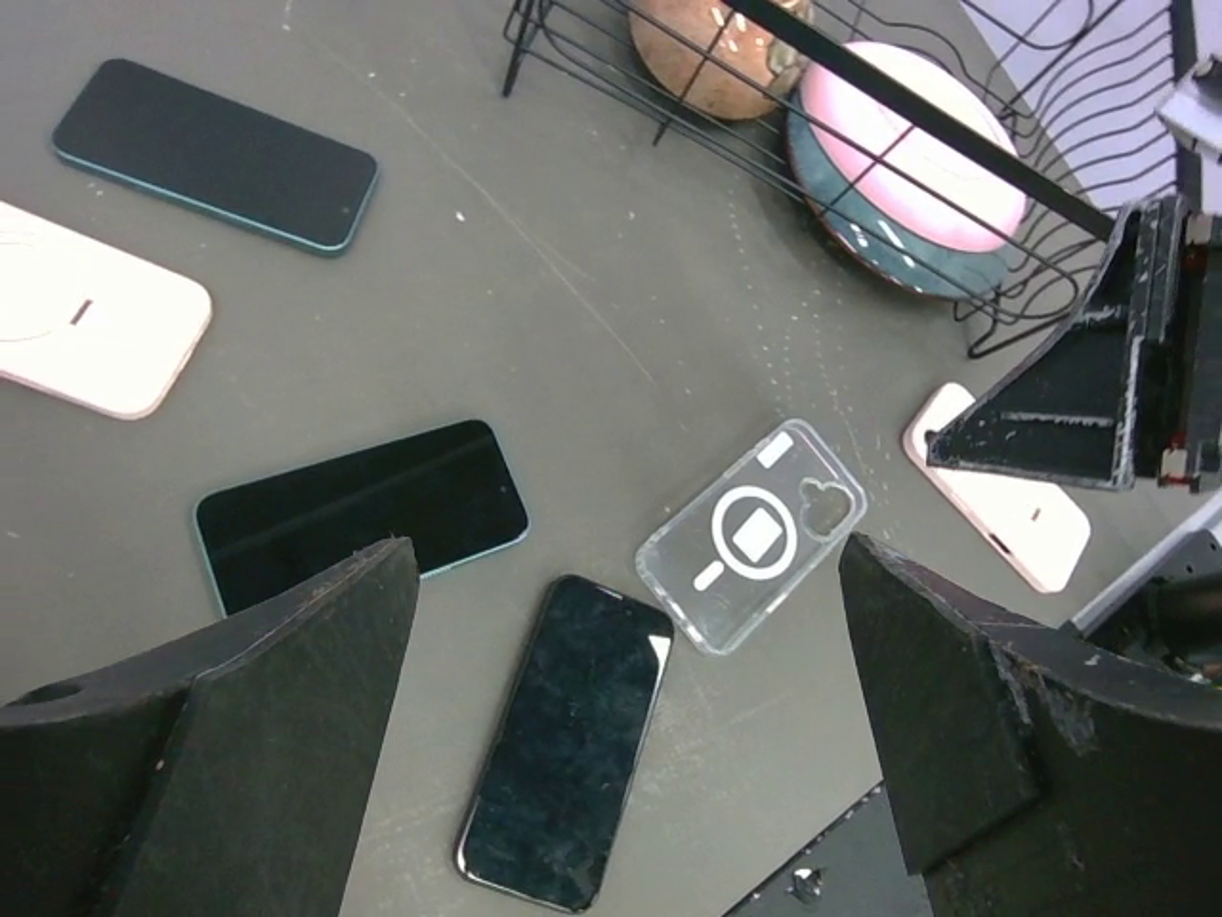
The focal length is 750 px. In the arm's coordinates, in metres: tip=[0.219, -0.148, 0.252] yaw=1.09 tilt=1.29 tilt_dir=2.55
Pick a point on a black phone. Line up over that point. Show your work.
Black phone: at (434, 488)
Where the gripper would land: (456, 681)
Gap right in the image ≈ -0.021 m
Gap up in the image ≈ 0.092 m
Image right, in the arm's axes = (cos(yaw), sin(yaw)) = (cos(1.09), sin(1.09)) = (0.462, 0.887)
Image up, in the arm's axes = (-sin(yaw), cos(yaw)) = (-0.887, 0.462)
Move = gap right · image right + gap up · image up = -0.021 · (0.462, 0.887) + 0.092 · (-0.887, 0.462) = (-0.091, 0.024) m
New position = tip + move = (0.219, -0.148) + (-0.091, 0.024) = (0.128, -0.124) m
Length of the move = √((-0.091)² + 0.024²) = 0.094 m
Already lined up (within 0.02 m)? 0.094 ≥ 0.02, so no
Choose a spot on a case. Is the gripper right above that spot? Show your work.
Case: at (736, 553)
Where the gripper would land: (456, 681)
Gap right in the image ≈ 0.153 m
Gap up in the image ≈ 0.078 m
Image right, in the arm's axes = (cos(yaw), sin(yaw)) = (cos(1.09), sin(1.09)) = (0.462, 0.887)
Image up, in the arm's axes = (-sin(yaw), cos(yaw)) = (-0.887, 0.462)
Move = gap right · image right + gap up · image up = 0.153 · (0.462, 0.887) + 0.078 · (-0.887, 0.462) = (0.002, 0.172) m
New position = tip + move = (0.219, -0.148) + (0.002, 0.172) = (0.221, 0.024) m
Length of the move = √(0.002² + 0.172²) = 0.172 m
Lined up (within 0.02 m)? 0.172 ≥ 0.02, so no
